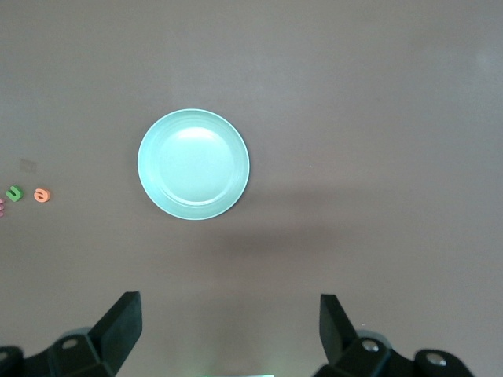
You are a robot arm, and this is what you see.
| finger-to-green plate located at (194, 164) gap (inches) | 16.6 |
